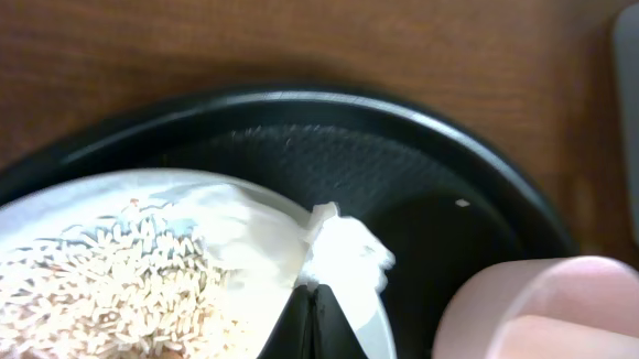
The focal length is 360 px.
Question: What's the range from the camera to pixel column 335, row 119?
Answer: ~16.3 cm

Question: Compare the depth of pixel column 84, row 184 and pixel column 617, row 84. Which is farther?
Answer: pixel column 617, row 84

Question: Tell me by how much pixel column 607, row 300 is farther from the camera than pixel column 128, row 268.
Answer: ~4.0 cm

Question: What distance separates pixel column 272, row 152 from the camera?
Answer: ~15.9 cm

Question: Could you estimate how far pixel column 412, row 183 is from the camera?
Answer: ~18.5 cm

